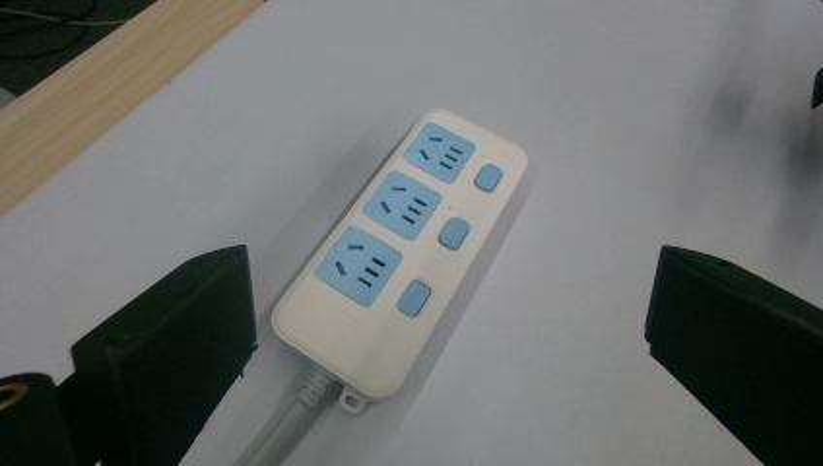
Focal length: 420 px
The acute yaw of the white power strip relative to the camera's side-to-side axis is 59 degrees.
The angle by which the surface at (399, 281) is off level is 1 degree.
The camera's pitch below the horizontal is 64 degrees.
